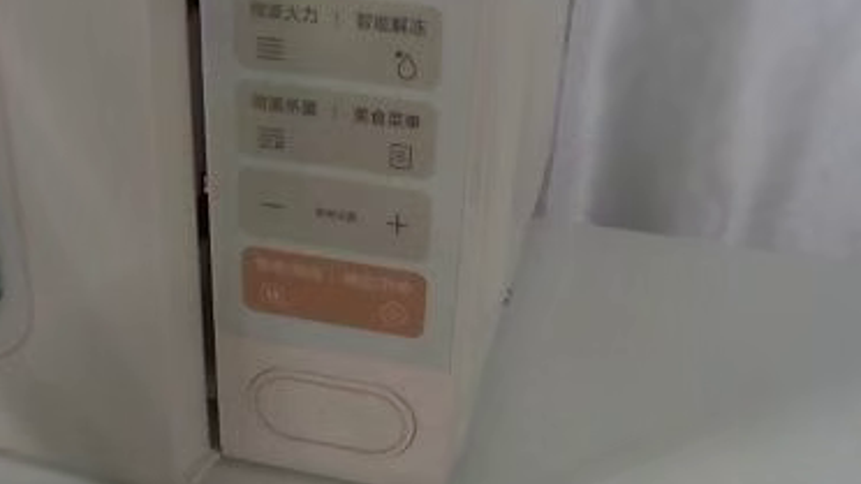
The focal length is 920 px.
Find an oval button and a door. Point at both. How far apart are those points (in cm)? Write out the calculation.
Oval button: at (334, 413), depth ≈ 30.5 cm
Door: at (47, 19), depth ≈ 26.0 cm
Difference across the image ≈ 14.4 cm
Depth difference = 30.5 - 26.0 = 4.5 cm
Total distance = sqrt(difference across the image^2 + depth difference^2) = sqrt(14.4^2 + 4.5^2) = 15.1 cm
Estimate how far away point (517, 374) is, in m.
0.407
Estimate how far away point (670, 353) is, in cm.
43.2
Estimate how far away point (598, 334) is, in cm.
44.2
